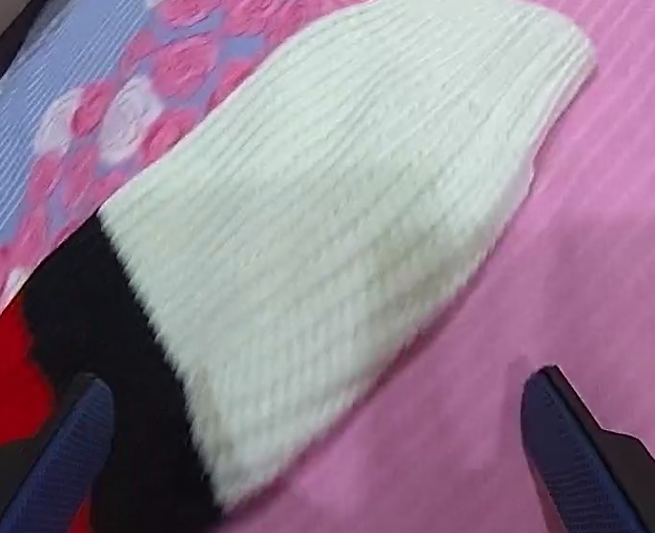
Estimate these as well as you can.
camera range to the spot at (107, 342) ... 17.6 centimeters
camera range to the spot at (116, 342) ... 17.4 centimeters
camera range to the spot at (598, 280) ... 11.4 centimeters
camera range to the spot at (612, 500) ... 7.4 centimeters
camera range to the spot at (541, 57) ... 13.6 centimeters
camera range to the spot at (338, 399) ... 13.4 centimeters
